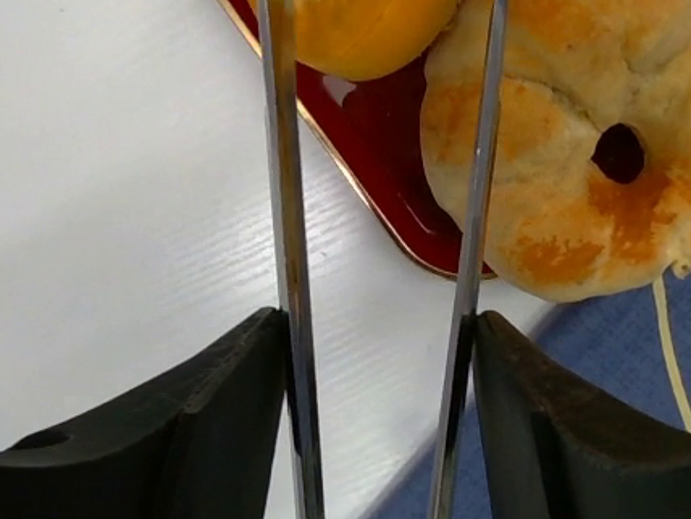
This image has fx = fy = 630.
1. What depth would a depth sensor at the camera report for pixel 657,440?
~68 mm
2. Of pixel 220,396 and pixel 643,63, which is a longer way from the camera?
pixel 643,63
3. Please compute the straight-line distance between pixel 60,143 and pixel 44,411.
~104 mm
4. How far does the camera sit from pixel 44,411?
~257 mm
